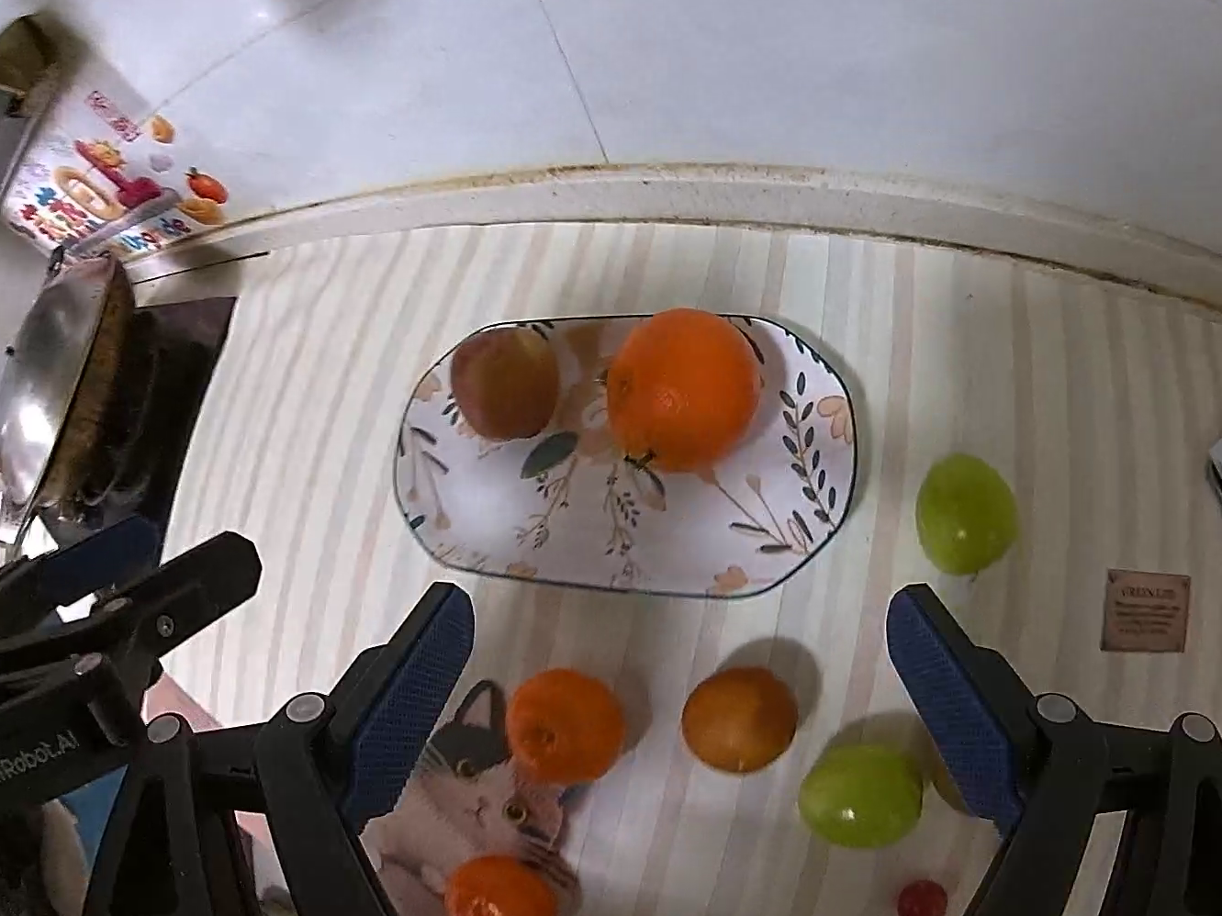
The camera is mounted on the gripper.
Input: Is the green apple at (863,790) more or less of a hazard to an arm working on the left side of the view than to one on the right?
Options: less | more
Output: less
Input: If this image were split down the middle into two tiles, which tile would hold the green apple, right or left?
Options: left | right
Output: right
